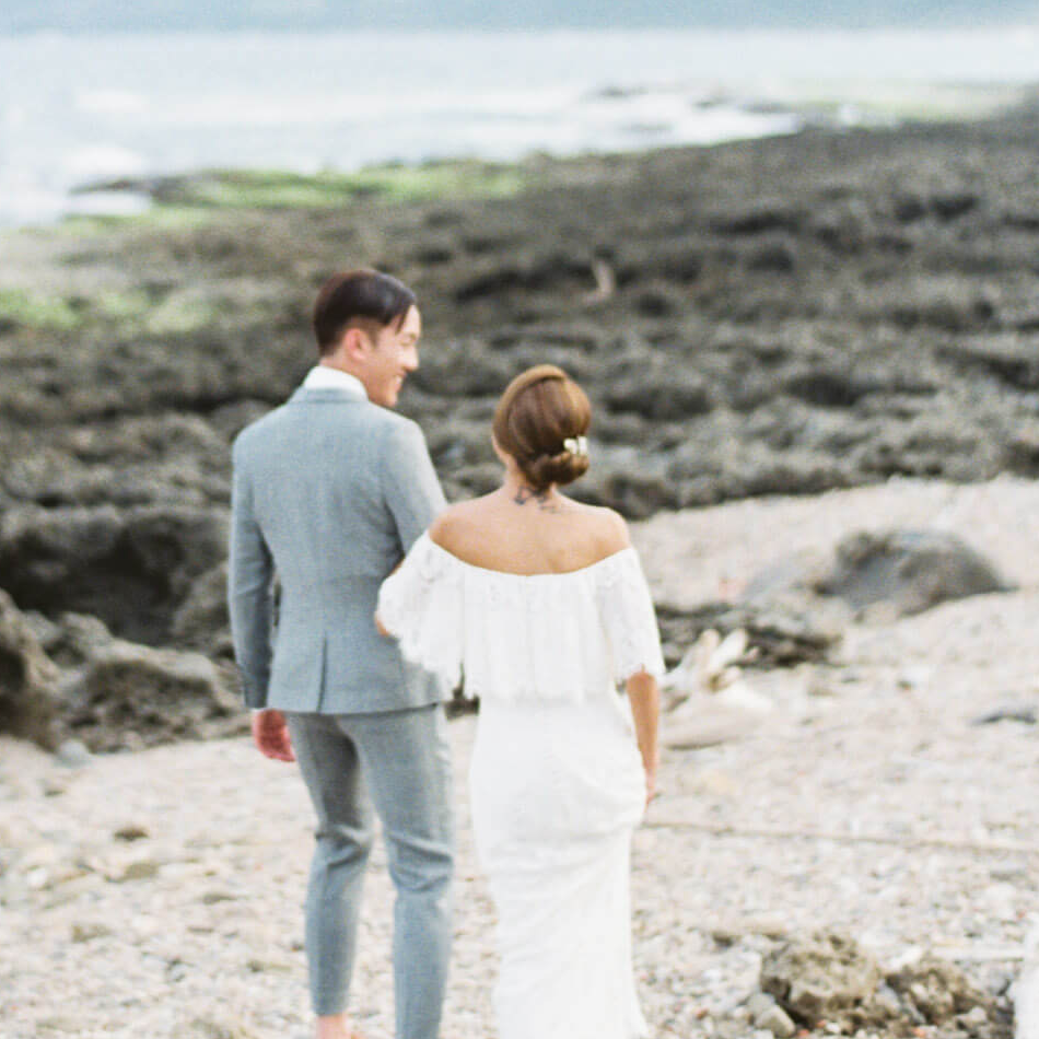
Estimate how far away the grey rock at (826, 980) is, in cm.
455.5
